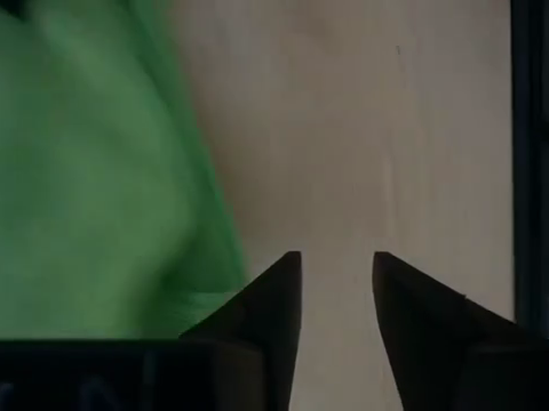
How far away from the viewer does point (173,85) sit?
Roughly 5.9 in from the viewpoint.
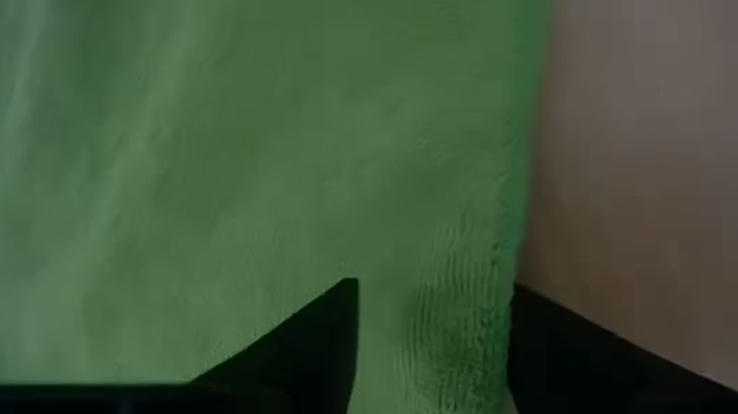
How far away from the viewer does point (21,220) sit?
Roughly 7.6 in from the viewpoint.
